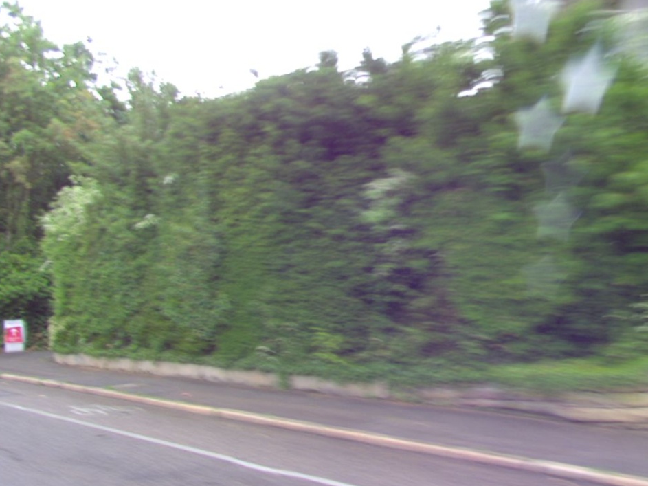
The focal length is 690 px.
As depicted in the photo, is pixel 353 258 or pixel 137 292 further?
pixel 137 292

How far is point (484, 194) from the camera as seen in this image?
9.51 m

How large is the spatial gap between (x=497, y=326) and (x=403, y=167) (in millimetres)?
3066

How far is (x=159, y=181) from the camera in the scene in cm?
1727

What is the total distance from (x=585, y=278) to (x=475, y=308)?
1.63 m

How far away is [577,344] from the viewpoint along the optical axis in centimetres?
867

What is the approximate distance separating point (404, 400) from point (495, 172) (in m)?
3.55

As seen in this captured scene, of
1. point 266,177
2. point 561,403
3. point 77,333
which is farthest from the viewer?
point 77,333

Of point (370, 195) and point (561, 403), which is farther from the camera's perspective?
point (370, 195)

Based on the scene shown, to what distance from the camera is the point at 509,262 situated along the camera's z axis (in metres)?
9.04

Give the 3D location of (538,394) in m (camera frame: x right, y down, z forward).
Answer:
(2.74, 1.87, 8.40)

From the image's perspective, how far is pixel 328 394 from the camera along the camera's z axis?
452 inches

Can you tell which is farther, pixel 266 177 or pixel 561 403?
pixel 266 177

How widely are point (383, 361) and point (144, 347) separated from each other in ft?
25.2

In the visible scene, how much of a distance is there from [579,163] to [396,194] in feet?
10.3

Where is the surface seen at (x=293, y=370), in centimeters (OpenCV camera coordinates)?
(-53, 220, 1221)

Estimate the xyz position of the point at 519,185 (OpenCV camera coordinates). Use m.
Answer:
(2.66, -0.78, 9.15)

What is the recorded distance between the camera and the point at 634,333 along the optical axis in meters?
7.98

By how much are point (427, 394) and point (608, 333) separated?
9.07 feet

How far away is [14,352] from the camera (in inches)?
1007

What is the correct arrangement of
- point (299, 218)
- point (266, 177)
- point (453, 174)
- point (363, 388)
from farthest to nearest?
point (266, 177) → point (299, 218) → point (363, 388) → point (453, 174)

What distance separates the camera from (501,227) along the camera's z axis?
9.20 metres

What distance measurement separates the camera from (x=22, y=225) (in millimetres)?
28243
